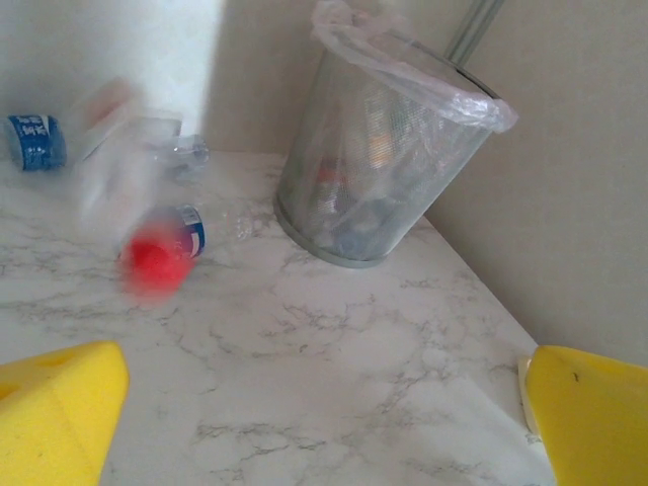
Give me the depth of the spot at pixel x=447, y=382. Report lengths in millimetres. No need to be exact. Tell me briefly.
Around 516mm.
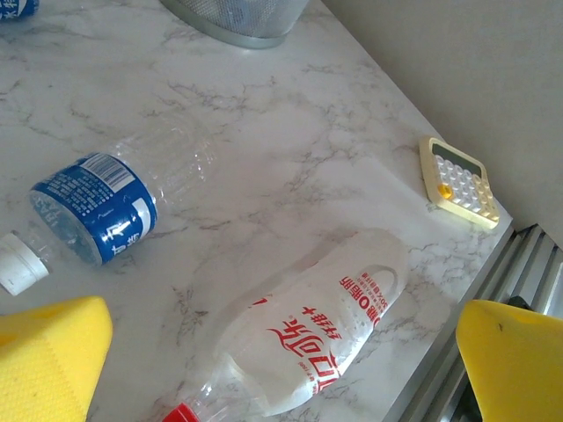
Give me the depth of the spot at pixel x=472, y=279. Report lengths in millimetres. No need to be exact. Tell me briefly.
Around 428mm.
